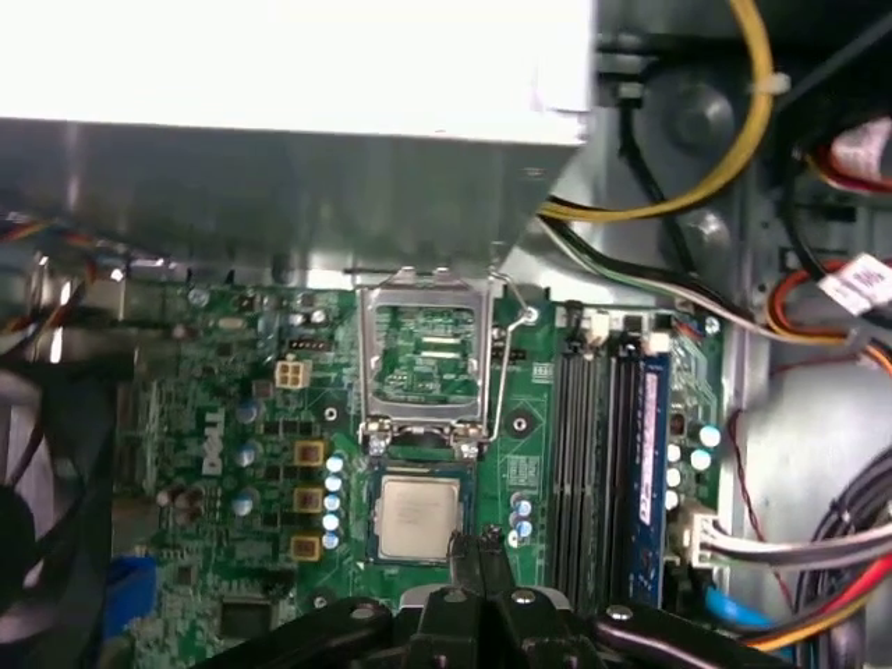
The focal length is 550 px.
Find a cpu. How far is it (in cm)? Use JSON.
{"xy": [416, 517], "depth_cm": 21.4}
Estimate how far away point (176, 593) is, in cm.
21.8
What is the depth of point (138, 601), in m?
0.209
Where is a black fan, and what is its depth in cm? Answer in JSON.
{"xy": [35, 488], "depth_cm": 15.7}
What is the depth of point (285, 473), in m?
0.219
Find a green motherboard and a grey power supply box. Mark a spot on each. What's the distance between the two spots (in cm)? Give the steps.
Green motherboard: at (225, 420), depth ~ 22.0 cm
Grey power supply box: at (280, 84), depth ~ 8.0 cm
Gap across the image ~ 9.5 cm
Depth gap = 22.0 - 8.0 = 14.0 cm
Straight-line distance = sqrt(gap across the image**2 + depth gap**2) = sqrt(9.5**2 + 14.0**2) = 16.9 cm
